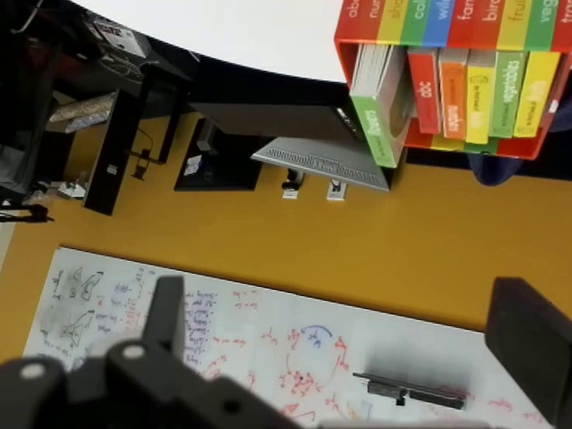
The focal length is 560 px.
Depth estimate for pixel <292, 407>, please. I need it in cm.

Approx. 204 cm

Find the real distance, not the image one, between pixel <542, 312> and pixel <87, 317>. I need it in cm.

Approx. 314 cm

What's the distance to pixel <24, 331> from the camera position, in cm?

Approx. 332 cm

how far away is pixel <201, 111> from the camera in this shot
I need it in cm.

Approx. 168 cm

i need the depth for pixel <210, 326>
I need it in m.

Approx. 2.38 m

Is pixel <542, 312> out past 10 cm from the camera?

Yes

